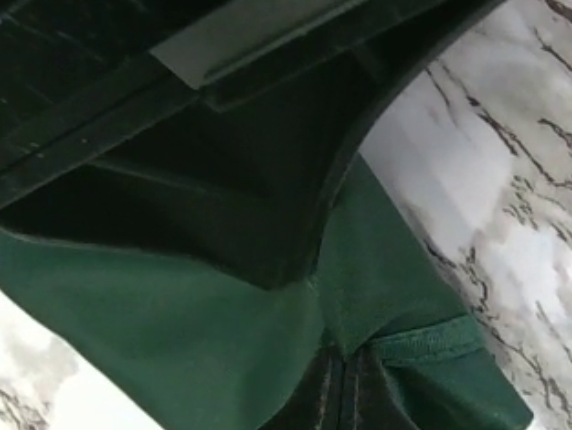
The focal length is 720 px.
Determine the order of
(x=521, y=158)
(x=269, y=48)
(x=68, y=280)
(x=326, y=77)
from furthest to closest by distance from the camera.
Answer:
(x=68, y=280), (x=521, y=158), (x=326, y=77), (x=269, y=48)

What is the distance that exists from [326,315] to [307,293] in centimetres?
1.7

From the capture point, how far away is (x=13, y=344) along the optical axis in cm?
21.8

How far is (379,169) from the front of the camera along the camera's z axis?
17.1 cm

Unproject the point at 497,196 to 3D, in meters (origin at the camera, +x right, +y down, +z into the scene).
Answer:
(0.049, -0.004, 0.162)

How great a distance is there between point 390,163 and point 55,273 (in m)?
0.091

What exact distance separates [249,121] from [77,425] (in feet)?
0.449

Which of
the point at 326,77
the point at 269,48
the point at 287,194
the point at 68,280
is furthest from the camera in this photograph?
the point at 68,280

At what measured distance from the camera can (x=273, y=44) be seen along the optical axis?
72 millimetres

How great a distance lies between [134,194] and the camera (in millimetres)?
135

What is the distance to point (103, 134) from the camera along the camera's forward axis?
0.305 feet

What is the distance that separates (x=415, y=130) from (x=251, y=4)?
104 millimetres

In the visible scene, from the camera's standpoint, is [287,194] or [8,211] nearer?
[8,211]

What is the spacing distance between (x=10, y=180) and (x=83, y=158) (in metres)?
0.011

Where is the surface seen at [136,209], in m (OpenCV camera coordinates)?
(-0.027, -0.001, 0.136)

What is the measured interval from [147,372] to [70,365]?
0.039 m

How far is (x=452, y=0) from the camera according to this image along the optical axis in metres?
0.085

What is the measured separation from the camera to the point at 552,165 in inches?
6.17

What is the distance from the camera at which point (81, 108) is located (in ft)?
0.293

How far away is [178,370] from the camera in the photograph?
7.06 inches

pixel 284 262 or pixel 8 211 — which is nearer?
pixel 8 211

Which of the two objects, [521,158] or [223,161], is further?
[521,158]

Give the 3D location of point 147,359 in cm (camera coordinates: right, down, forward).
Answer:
(-3.5, 3.6, 18.4)
